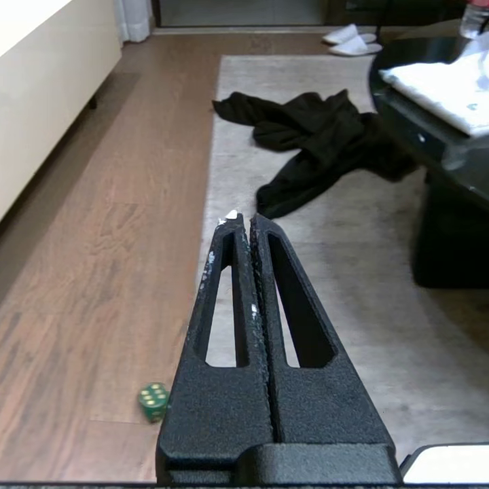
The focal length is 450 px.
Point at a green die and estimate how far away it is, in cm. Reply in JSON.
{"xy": [153, 401], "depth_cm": 74.4}
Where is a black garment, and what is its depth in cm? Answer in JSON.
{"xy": [317, 136], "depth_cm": 126.8}
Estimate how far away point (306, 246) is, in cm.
106.3
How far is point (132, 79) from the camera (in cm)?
182.8
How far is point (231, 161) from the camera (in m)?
1.35
